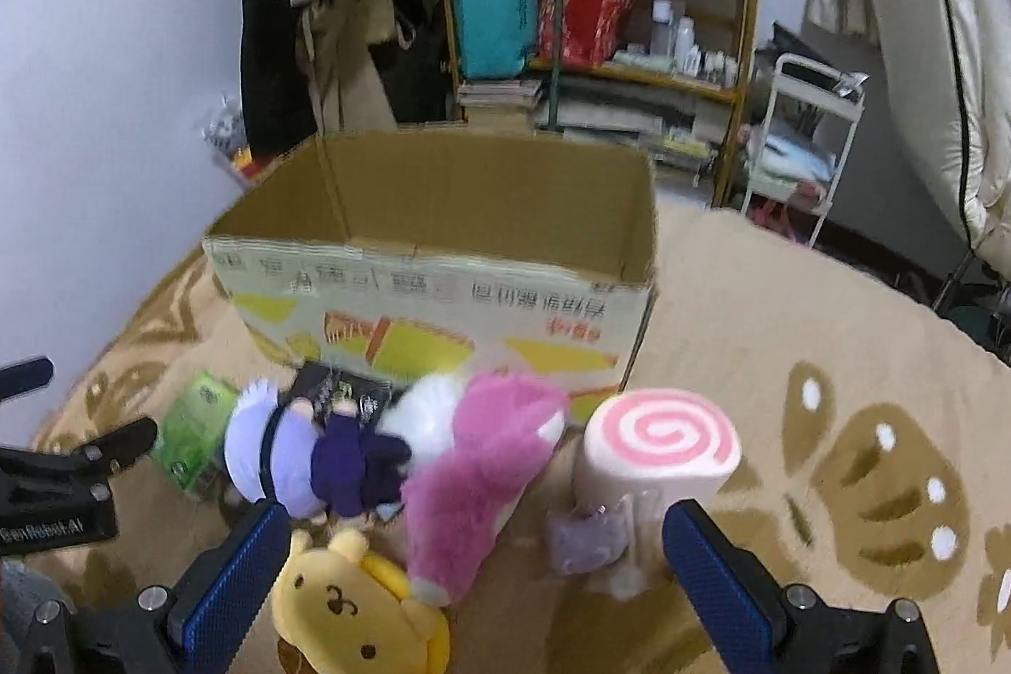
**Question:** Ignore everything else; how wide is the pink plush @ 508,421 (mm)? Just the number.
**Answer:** 40

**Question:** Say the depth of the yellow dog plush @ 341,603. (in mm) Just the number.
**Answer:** 163

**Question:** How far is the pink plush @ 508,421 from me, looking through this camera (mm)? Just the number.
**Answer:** 186

